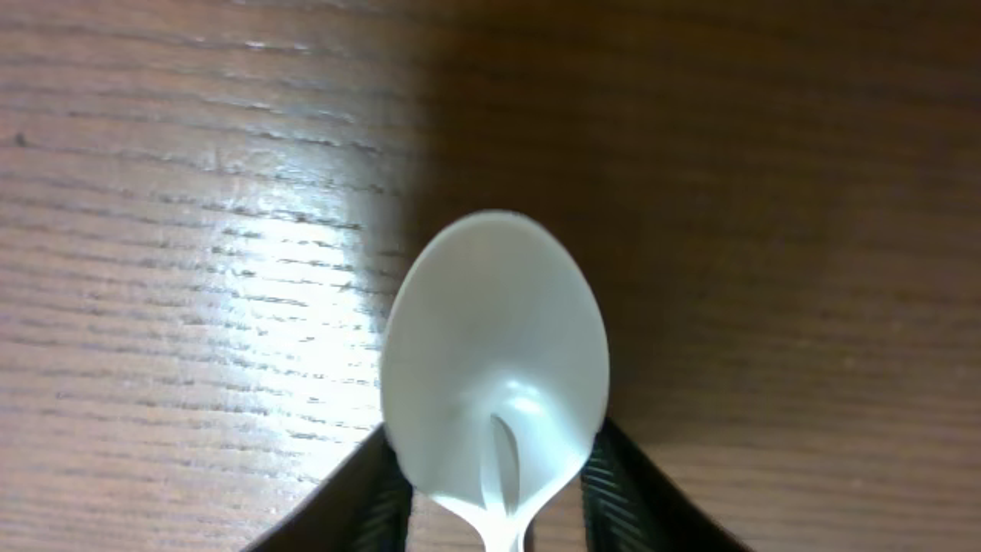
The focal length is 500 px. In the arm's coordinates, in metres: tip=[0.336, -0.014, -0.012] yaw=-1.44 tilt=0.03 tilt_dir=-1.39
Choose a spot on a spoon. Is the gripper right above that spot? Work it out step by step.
Spoon: pixel (494, 361)
Where the gripper would land: (484, 456)
Offset right in the picture ≈ 0.001 m
Offset up in the picture ≈ 0.026 m
Picture right, in the arm's axes = (cos(yaw), sin(yaw)) = (cos(-1.44), sin(-1.44)) = (0.130, -0.991)
Picture up, in the arm's axes = (-sin(yaw), cos(yaw)) = (0.991, 0.130)
Move = offset right * picture right + offset up * picture up = 0.001 * (0.130, -0.991) + 0.026 * (0.991, 0.130) = (0.026, 0.002) m
New position = tip + move = (0.336, -0.014) + (0.026, 0.002) = (0.362, -0.012) m
Distance to move = sqrt(0.026^2 + 0.002^2) = 0.026 m
Lined up (within 0.02 m)? 0.026 >= 0.02, so no
